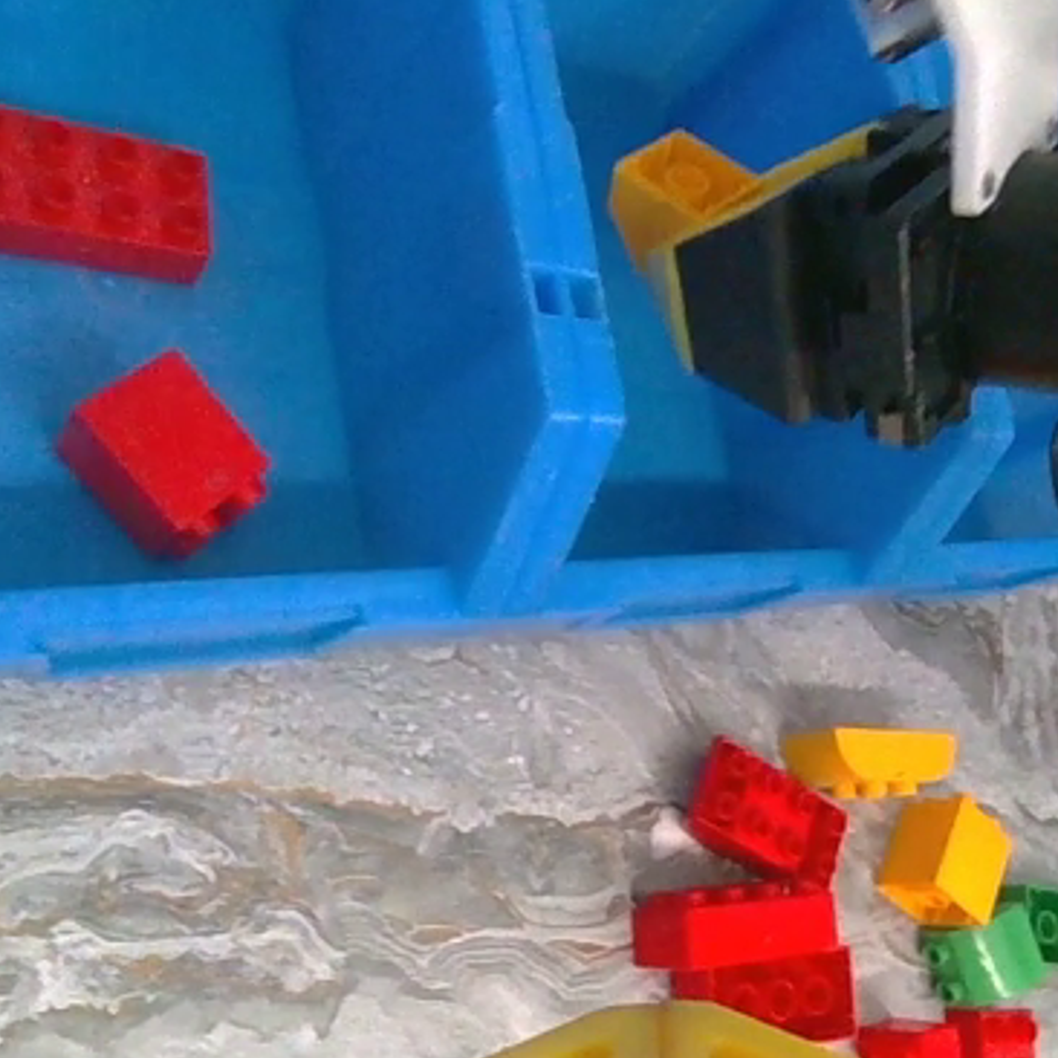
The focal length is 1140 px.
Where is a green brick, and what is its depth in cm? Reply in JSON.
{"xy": [981, 966], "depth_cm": 43.4}
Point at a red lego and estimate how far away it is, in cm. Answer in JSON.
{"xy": [41, 186], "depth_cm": 29.3}
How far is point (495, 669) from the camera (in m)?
0.366
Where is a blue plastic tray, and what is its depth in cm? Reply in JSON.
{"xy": [423, 316], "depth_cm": 30.5}
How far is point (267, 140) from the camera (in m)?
0.353
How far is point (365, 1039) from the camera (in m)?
0.320
